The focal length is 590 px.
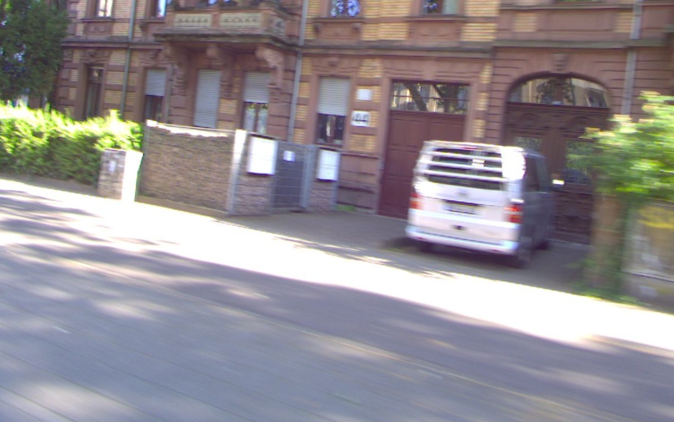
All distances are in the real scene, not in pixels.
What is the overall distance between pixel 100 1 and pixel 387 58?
41.4 feet

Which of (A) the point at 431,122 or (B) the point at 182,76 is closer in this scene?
(A) the point at 431,122

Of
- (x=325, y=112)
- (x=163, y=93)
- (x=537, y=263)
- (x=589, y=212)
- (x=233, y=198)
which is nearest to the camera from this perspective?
(x=537, y=263)

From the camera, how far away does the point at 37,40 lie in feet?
58.4

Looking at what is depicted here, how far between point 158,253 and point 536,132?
1067cm

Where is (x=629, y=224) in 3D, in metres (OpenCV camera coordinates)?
(4.02, 0.17, 8.23)

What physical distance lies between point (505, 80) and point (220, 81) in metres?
8.67

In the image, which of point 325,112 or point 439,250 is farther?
point 325,112

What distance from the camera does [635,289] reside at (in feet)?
26.3

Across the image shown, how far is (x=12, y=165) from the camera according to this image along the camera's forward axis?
1480 cm

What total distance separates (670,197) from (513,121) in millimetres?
7684

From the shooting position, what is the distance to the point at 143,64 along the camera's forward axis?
2060 centimetres

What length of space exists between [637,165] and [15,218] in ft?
29.1

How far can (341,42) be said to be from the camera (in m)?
17.0

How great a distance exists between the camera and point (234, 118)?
1853 centimetres

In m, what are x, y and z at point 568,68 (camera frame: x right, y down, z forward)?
(5.58, -3.29, 14.19)

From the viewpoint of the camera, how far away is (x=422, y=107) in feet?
62.9

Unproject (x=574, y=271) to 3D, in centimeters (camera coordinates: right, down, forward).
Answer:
(412, 100, 1046)

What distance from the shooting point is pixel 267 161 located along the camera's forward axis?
12.6 metres

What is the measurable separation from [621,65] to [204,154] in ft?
31.8

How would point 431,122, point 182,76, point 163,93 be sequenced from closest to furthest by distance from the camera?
point 431,122, point 182,76, point 163,93

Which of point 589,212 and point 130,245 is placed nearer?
point 130,245

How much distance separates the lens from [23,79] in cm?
2035
